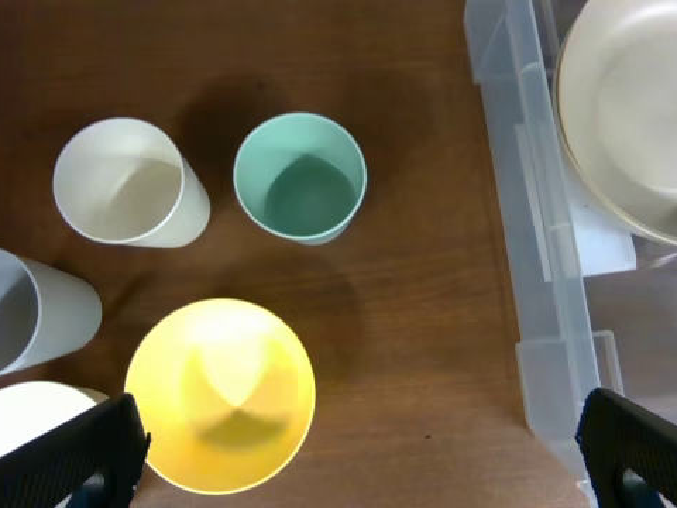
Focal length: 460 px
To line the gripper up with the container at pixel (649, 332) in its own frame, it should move 8.3 inches to the right and 5.0 inches down.
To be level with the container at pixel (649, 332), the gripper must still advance 8.2 inches.
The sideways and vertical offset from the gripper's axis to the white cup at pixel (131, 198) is 6.7 inches to the left and 1.4 inches down.
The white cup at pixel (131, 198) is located 11.9 inches from the end effector's fingertips.
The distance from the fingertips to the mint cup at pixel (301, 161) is 10.4 inches.
